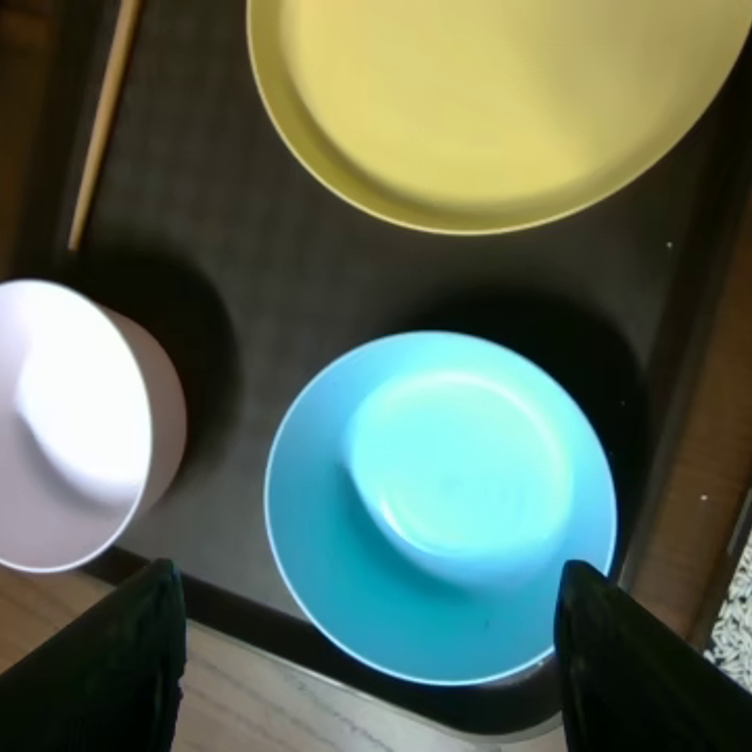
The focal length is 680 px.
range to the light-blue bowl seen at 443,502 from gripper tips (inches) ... 6.9
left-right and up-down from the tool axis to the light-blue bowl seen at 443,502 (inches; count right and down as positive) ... [1.2, 3.4]
